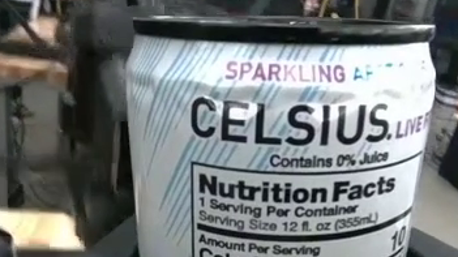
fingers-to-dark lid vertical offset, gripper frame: 5.2cm up
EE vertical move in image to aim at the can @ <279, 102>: up
